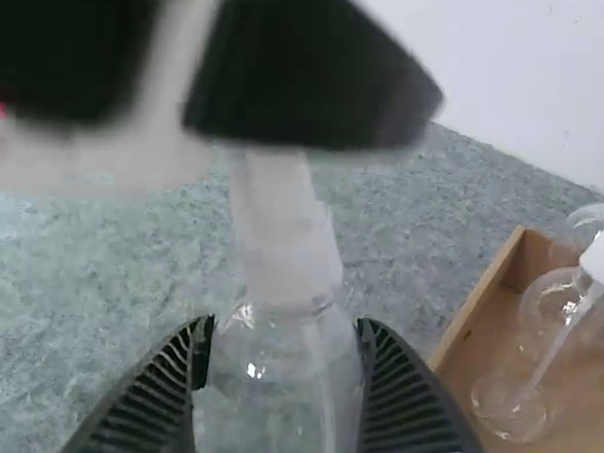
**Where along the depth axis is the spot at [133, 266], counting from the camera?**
The camera is separated from the spot at [133, 266] by 28.9 cm.

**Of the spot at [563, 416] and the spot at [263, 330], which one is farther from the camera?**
From the camera's viewpoint, the farther of the spot at [263, 330] and the spot at [563, 416] is the spot at [563, 416].

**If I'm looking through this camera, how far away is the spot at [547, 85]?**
The spot at [547, 85] appears at a camera distance of 37.5 cm.

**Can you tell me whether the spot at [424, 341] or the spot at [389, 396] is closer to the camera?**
Between the spot at [424, 341] and the spot at [389, 396], the one more in the foreground is the spot at [389, 396].

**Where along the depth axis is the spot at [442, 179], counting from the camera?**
The photo places the spot at [442, 179] at a depth of 37.4 cm.

